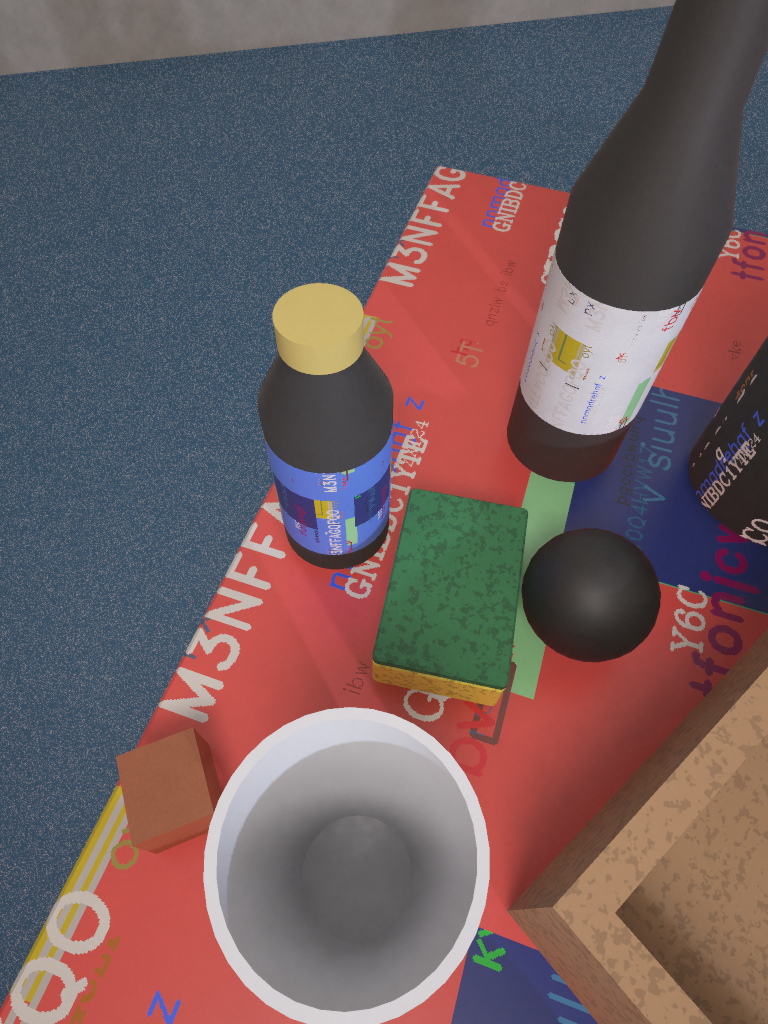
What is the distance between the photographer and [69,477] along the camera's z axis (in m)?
1.19

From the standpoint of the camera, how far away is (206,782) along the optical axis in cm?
24.2

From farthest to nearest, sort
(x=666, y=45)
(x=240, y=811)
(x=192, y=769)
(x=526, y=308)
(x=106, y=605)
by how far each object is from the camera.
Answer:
1. (x=106, y=605)
2. (x=526, y=308)
3. (x=192, y=769)
4. (x=666, y=45)
5. (x=240, y=811)

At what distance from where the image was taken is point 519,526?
0.30 m

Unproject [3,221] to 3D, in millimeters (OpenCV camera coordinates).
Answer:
(-892, -681, 1560)

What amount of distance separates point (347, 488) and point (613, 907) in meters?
0.16

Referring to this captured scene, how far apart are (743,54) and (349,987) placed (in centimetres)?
27.5

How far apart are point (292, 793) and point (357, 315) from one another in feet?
0.50

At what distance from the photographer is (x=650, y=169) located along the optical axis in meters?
0.22

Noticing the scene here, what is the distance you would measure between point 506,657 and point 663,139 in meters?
0.19

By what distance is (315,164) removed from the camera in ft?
5.57

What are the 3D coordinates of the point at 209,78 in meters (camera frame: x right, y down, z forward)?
(-0.502, -1.246, 1.914)

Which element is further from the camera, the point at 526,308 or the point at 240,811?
the point at 526,308

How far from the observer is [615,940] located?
7.11 inches

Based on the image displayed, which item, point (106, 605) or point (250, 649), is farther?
point (106, 605)

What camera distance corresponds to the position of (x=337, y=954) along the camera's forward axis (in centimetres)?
21.0

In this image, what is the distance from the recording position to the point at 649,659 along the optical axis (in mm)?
300
